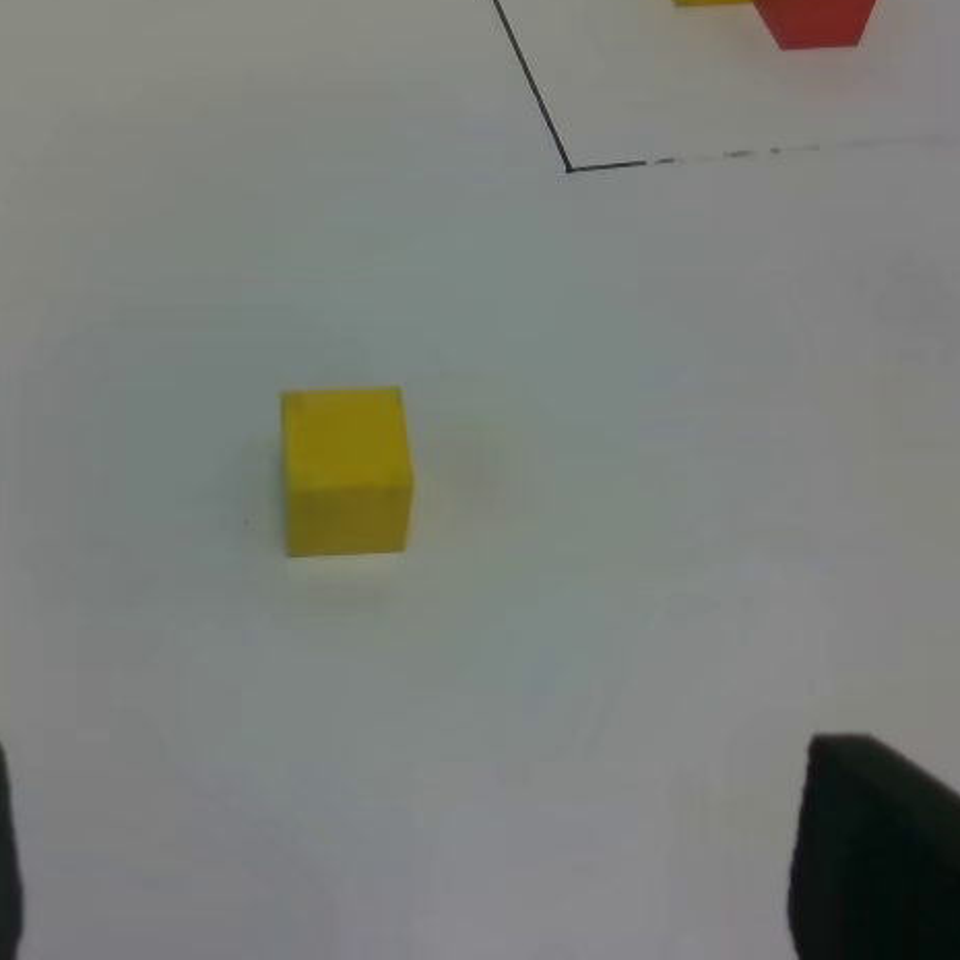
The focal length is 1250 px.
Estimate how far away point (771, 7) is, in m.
0.606
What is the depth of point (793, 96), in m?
0.578
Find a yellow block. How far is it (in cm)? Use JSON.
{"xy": [347, 473], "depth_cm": 38.2}
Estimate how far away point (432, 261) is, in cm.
49.9
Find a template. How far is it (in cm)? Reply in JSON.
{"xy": [705, 93], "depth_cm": 57.5}
